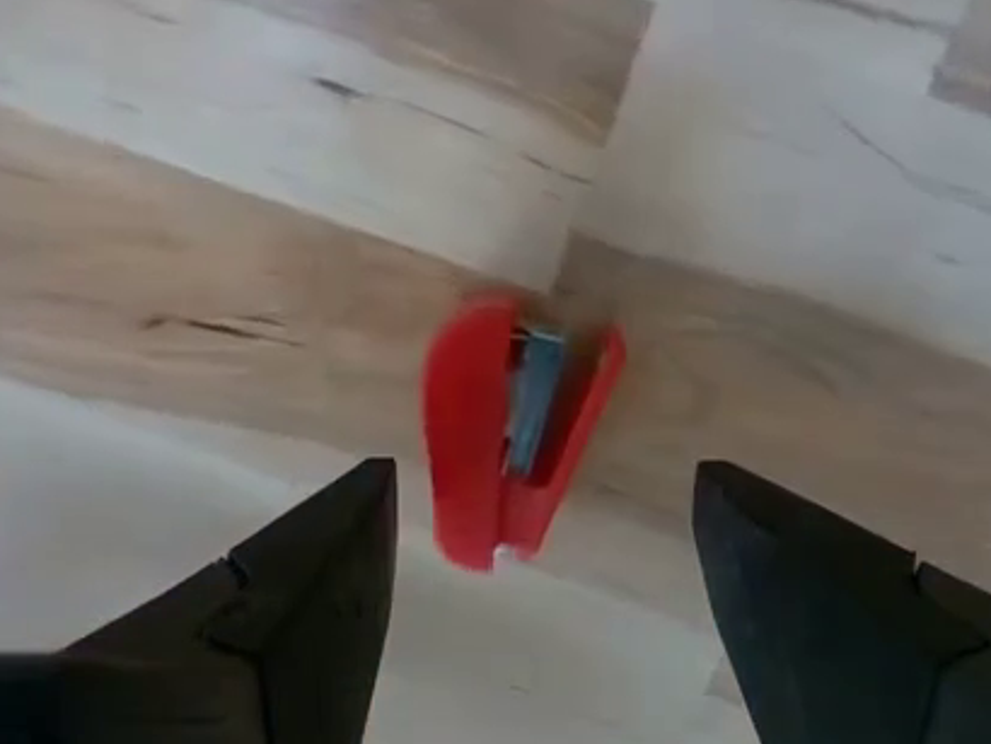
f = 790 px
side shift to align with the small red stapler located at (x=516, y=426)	left: 0.007 m
